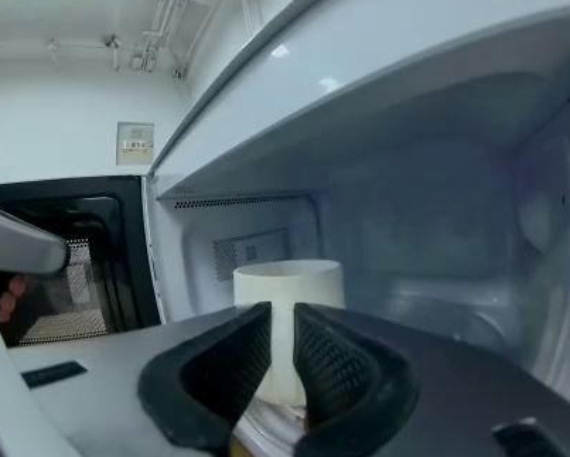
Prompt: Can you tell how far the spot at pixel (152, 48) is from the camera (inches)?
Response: 68.5 in

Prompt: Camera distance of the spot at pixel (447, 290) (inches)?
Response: 9.0 in

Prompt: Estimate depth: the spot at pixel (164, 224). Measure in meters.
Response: 0.201 m

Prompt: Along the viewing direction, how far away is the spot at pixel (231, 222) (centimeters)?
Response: 27.9 cm

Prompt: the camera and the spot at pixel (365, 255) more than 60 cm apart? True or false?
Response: False

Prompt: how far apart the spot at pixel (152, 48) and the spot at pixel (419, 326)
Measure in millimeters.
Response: 3182 mm

